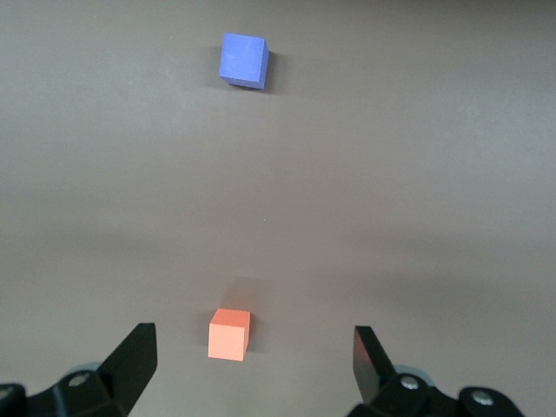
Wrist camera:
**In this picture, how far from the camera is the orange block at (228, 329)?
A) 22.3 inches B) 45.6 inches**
A)

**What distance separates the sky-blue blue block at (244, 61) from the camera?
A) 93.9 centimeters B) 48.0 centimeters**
B)

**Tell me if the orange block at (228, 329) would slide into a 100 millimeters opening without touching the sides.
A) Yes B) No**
A)

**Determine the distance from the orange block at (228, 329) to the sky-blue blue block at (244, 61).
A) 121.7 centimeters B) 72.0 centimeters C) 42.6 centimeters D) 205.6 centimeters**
C)

